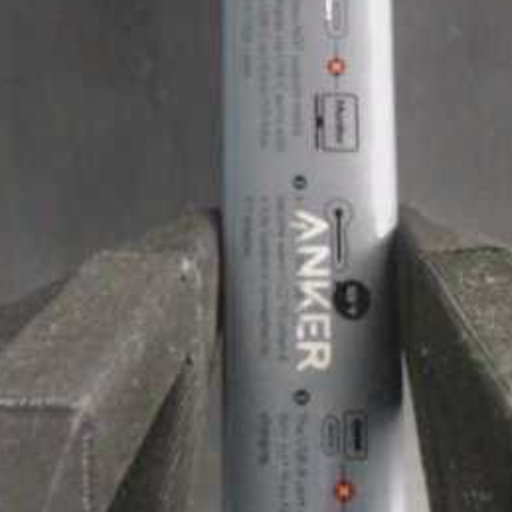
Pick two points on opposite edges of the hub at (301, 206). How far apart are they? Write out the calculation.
Physical size ~ 2.2 cm
Opposite edges: (222, 207), (396, 206)
Apparent size = sqrt((396 - 222)**2 + (207 - 206)**2) = 174 px
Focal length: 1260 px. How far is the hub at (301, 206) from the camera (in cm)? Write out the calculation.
Distance = focal length * physical size / apparent size = 1260 * 2.2 / 174 = 15.9 cm
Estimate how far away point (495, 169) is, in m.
0.240
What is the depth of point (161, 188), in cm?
23.9
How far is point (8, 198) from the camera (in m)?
0.239
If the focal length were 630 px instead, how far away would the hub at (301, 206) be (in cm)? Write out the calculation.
Distance = focal length * physical size / apparent size = 630 * 2.2 / 174 = 8.0 cm
